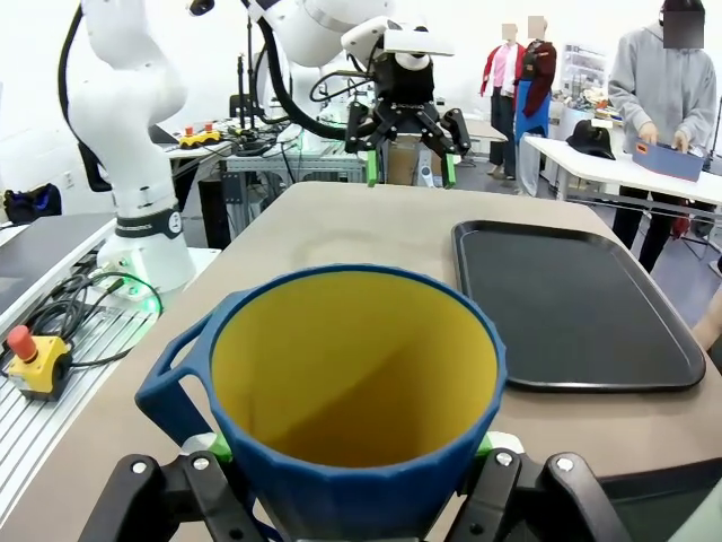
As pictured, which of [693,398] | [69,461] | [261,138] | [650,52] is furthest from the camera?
[261,138]

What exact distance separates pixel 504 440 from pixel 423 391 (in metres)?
0.038

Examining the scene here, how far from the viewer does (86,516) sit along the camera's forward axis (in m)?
0.191

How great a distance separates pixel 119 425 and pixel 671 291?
2800mm

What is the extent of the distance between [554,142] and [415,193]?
3.259ft

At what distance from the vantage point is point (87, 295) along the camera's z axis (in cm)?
60.6

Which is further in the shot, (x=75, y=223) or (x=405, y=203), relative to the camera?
(x=75, y=223)

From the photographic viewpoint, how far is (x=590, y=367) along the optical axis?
0.322 metres

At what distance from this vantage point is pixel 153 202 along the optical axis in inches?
23.76

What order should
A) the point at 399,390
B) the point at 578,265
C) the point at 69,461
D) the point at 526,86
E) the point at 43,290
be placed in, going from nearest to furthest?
the point at 399,390, the point at 69,461, the point at 578,265, the point at 43,290, the point at 526,86

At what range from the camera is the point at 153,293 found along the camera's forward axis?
2.073ft

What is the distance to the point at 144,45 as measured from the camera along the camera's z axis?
0.519 metres

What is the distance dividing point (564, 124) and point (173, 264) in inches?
153.74

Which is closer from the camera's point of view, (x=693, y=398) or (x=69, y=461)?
(x=69, y=461)

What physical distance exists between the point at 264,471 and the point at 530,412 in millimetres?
264

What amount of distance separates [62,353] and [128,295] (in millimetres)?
184

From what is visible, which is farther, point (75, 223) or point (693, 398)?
point (75, 223)

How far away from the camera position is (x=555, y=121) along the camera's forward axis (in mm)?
3699

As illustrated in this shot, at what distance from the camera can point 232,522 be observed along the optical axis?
0.233 ft

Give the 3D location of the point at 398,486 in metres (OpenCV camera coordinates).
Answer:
(0.007, 0.041, 0.074)

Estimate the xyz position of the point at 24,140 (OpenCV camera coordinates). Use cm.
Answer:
(-227.1, -93.9, 191.7)

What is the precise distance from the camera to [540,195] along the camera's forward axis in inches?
133.26

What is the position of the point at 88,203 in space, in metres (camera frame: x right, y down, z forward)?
(-2.146, -0.600, 2.642)
